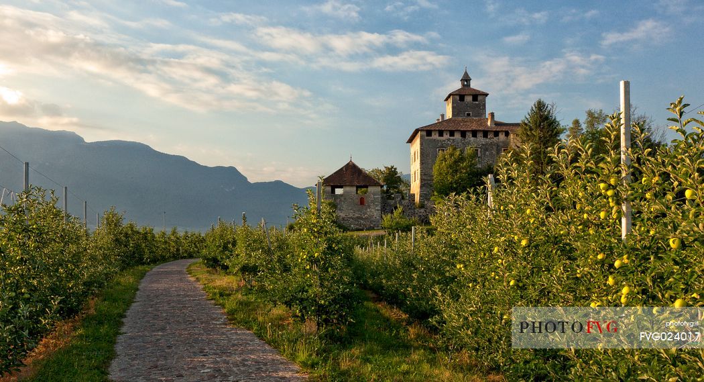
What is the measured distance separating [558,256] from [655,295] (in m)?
1.67

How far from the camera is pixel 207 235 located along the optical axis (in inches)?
1270

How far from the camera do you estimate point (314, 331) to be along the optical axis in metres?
9.38

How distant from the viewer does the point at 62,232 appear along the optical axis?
38.7 feet

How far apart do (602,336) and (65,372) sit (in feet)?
26.9

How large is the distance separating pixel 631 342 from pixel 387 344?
22.6ft

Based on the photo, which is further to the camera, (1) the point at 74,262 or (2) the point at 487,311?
(1) the point at 74,262

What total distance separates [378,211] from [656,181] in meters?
52.9

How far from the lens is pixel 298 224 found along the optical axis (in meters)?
9.95

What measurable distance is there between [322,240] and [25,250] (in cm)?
599

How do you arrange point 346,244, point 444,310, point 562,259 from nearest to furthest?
point 562,259 → point 444,310 → point 346,244

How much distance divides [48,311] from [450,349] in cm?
777

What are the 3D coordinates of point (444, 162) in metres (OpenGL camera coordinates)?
(11.73, 3.64, -52.91)

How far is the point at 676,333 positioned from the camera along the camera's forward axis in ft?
10.8

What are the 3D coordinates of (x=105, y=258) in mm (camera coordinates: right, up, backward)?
(-11075, -3044, -18828)

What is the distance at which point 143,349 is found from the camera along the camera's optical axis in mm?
8773

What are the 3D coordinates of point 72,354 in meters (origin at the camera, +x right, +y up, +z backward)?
(-5.48, -3.19, -8.20)

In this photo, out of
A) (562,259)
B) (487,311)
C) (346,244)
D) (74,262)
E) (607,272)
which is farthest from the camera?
(346,244)

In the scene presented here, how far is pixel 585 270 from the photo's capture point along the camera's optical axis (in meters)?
4.40

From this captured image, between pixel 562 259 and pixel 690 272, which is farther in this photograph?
pixel 562 259

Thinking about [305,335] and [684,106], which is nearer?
[684,106]

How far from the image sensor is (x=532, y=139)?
1497 inches

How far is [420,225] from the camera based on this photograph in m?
52.4
